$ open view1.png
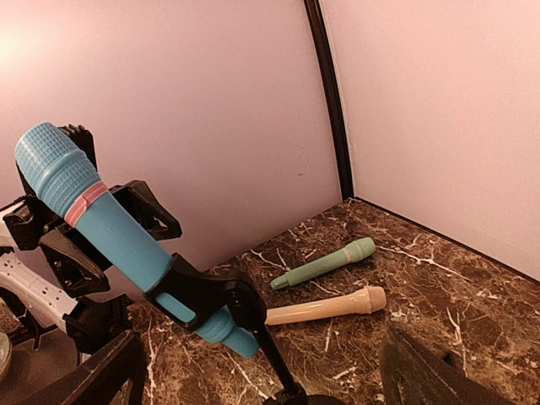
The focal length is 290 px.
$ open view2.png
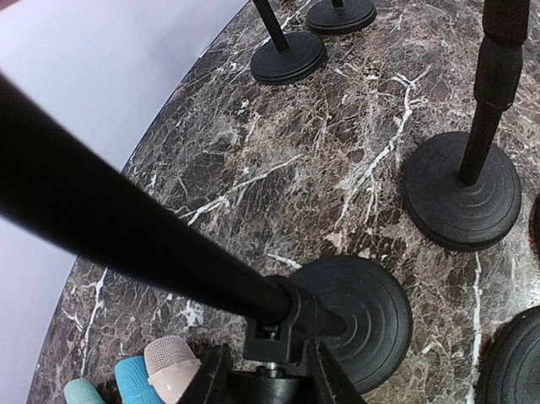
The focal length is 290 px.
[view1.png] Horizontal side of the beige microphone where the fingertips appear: left
